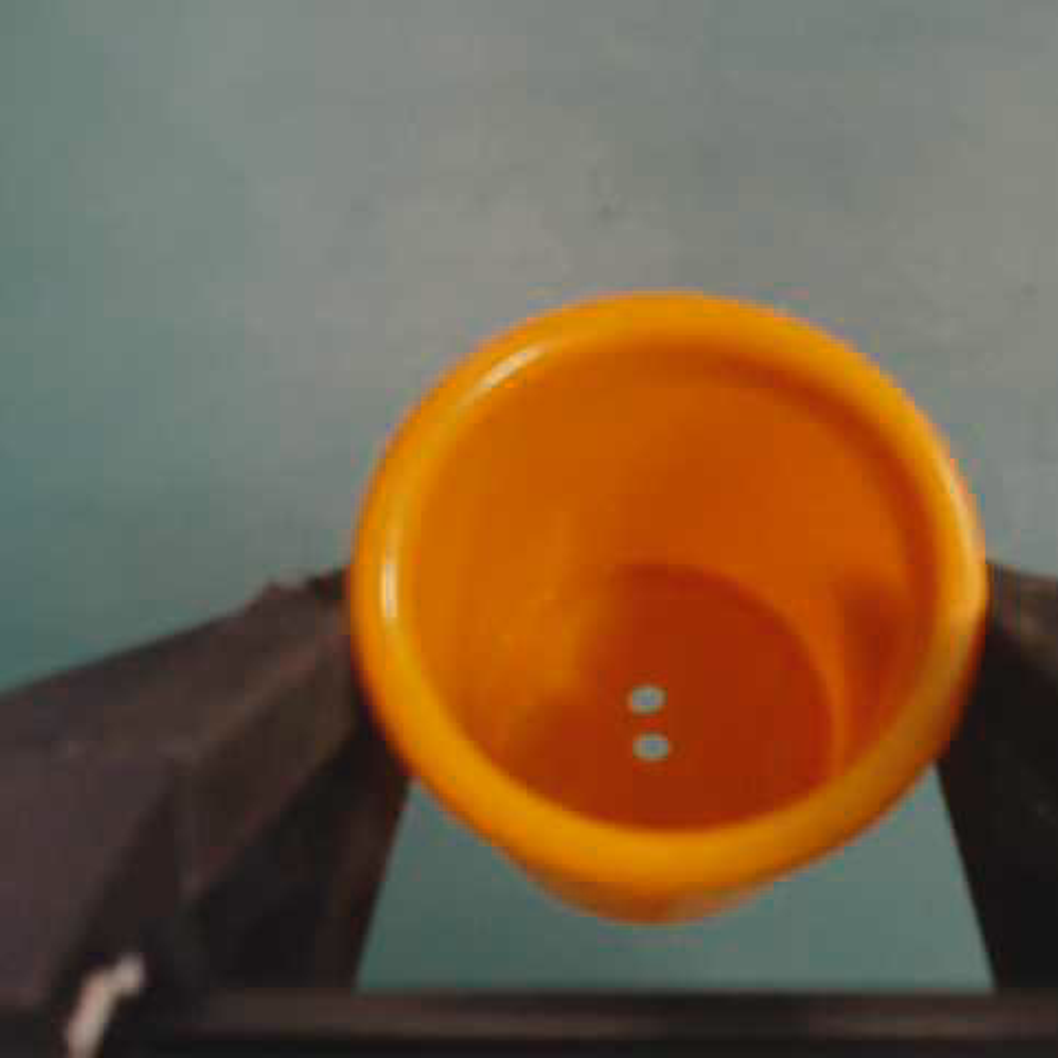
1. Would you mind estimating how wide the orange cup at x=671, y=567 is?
56 mm
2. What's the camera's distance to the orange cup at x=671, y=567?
162 mm
